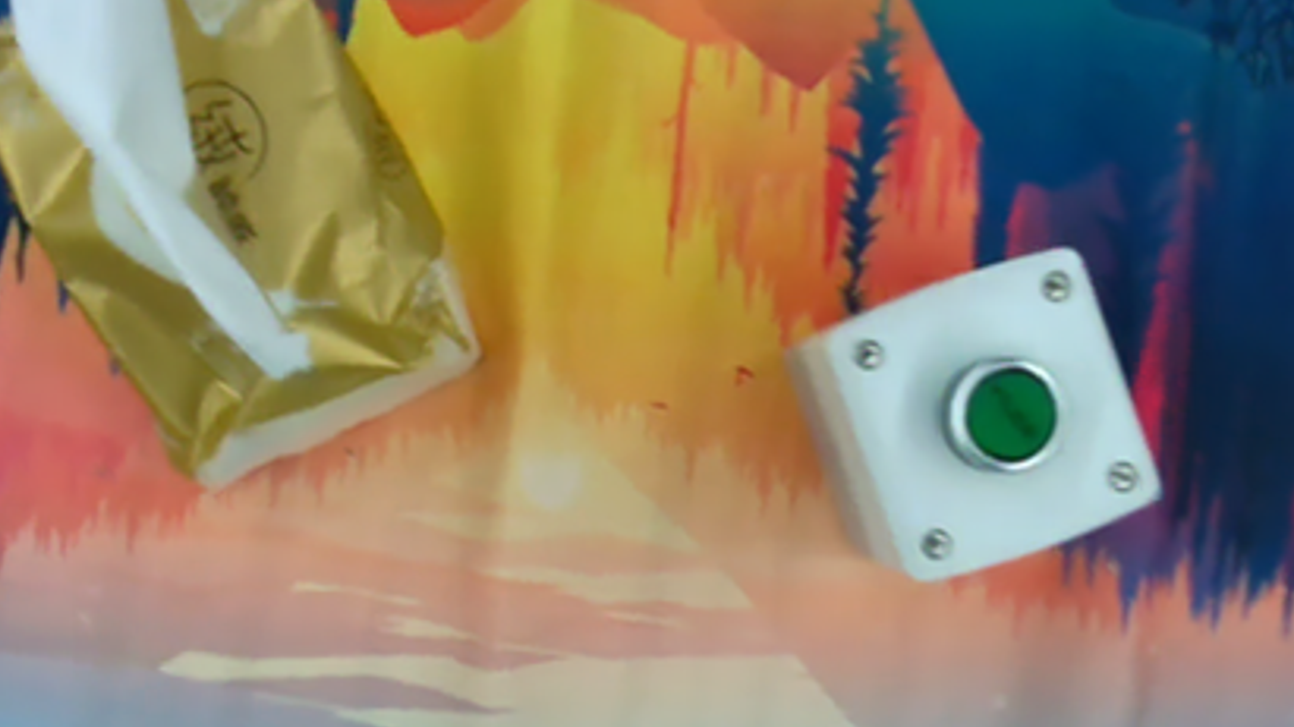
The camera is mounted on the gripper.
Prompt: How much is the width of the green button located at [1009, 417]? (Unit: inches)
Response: 1.0 in

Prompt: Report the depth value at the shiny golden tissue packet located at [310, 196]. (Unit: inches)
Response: 14.7 in

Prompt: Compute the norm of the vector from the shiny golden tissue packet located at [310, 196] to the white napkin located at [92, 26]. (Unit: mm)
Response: 65 mm

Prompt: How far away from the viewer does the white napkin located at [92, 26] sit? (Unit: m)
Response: 0.341 m

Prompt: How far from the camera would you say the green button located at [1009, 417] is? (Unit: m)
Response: 0.357 m

